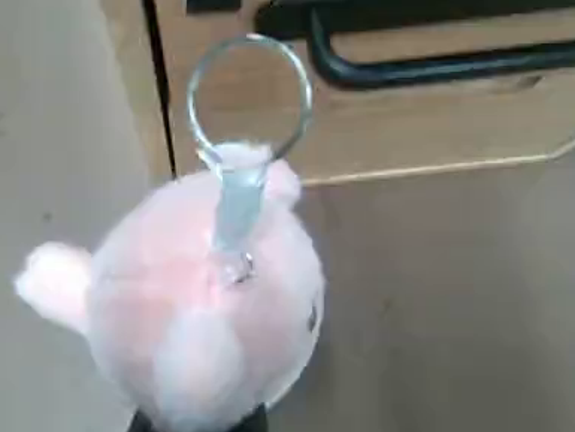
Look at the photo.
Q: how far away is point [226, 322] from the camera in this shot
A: 131 millimetres
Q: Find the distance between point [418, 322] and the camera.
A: 467 millimetres
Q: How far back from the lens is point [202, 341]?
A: 126 millimetres
